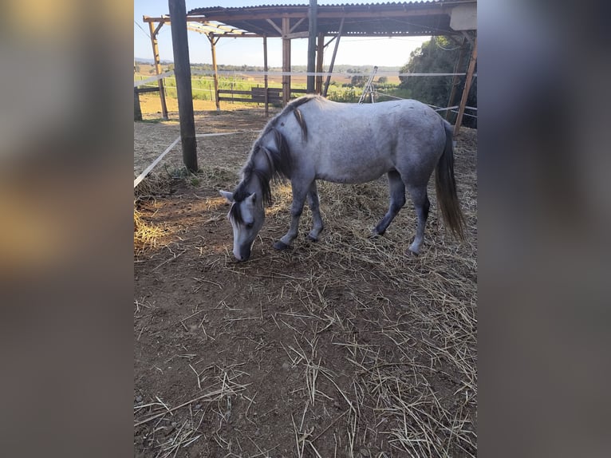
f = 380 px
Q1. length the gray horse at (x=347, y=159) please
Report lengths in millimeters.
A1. Approximately 1997mm

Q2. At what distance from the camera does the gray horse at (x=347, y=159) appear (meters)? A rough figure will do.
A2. Approximately 3.30m

